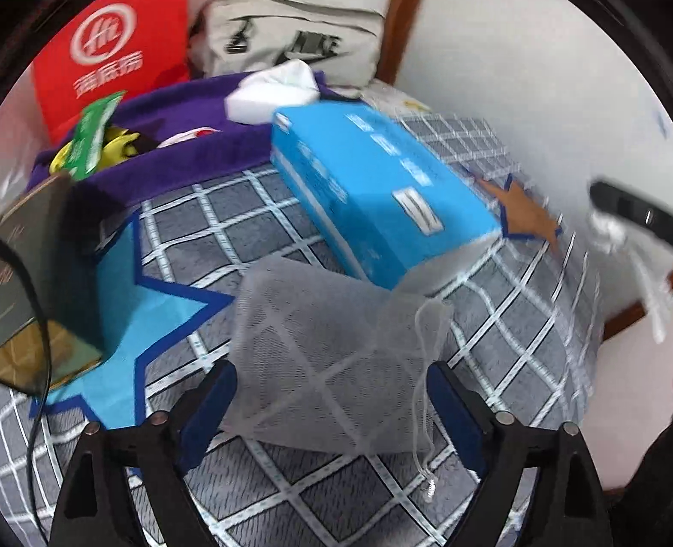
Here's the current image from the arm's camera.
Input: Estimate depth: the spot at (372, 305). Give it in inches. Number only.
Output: 5.2
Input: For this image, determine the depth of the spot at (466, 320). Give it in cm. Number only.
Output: 15.7
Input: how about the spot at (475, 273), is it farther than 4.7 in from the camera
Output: Yep
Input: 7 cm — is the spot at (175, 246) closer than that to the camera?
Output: Nope
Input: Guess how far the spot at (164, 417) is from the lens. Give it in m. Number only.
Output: 0.060
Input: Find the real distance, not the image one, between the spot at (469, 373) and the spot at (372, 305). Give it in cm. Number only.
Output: 7.8
